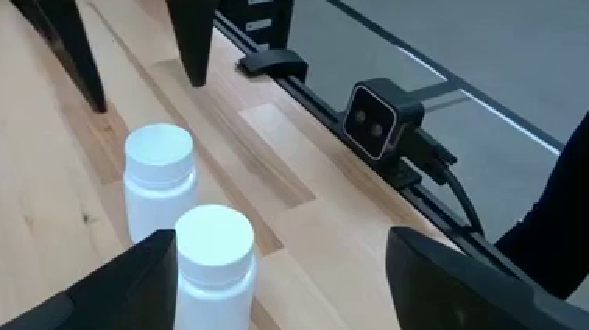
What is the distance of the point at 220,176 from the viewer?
1.148 feet

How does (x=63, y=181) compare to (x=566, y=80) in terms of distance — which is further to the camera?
(x=566, y=80)

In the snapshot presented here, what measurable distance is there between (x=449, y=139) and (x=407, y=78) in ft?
1.38

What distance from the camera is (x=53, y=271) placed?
27.2 centimetres

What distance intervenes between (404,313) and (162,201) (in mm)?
186

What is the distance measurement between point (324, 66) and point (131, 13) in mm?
1712

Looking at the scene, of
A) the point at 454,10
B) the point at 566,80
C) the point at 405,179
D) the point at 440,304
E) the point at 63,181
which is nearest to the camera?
the point at 440,304

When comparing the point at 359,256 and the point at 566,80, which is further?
the point at 566,80

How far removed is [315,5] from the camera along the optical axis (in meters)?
2.69

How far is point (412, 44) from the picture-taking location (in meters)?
2.45

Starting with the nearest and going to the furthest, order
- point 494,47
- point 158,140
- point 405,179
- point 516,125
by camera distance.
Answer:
point 158,140
point 405,179
point 516,125
point 494,47

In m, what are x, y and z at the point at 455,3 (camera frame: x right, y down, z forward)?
(0.883, -0.894, 2.889)

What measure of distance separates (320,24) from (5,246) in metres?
2.38

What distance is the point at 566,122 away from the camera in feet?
6.84

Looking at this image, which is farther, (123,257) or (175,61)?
(175,61)

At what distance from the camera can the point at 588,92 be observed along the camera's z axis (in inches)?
89.90

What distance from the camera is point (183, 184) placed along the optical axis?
264mm

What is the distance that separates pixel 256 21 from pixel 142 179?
55.4cm

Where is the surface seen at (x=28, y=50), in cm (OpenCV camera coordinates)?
(-24.8, -10.7, 44.6)

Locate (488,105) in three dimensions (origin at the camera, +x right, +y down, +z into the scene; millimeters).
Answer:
(767, -240, 2100)

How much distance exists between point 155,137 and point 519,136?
6.336 ft

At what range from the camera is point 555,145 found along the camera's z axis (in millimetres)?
1943

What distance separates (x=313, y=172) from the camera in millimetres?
367
